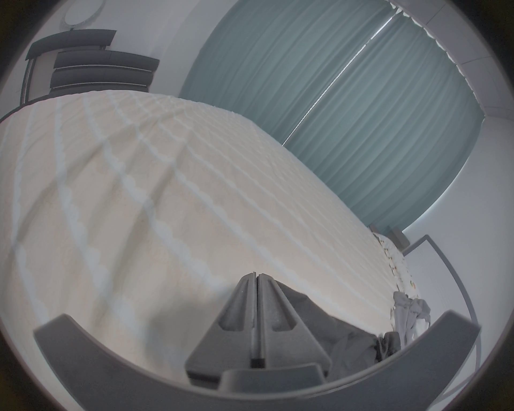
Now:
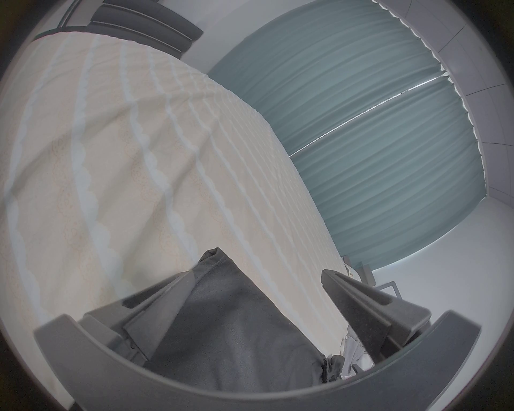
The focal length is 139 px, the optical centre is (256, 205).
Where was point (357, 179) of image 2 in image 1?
[357, 144]
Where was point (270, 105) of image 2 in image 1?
[248, 102]
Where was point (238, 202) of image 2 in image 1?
[229, 197]
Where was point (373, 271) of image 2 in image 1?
[403, 231]
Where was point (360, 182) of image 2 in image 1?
[361, 145]
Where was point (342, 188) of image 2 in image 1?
[345, 158]
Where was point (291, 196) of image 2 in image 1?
[292, 179]
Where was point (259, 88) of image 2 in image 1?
[231, 91]
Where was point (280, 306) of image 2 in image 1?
[305, 293]
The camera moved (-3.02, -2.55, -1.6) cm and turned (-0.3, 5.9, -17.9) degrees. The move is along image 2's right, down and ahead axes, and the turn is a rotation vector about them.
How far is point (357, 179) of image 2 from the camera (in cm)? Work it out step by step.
In image 1: (357, 144)
Lens distortion: too large to triangulate
Depth by eye ≈ 118.3 cm
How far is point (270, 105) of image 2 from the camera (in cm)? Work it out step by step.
In image 1: (248, 102)
Lens distortion: too large to triangulate
Depth by eye ≈ 130.5 cm
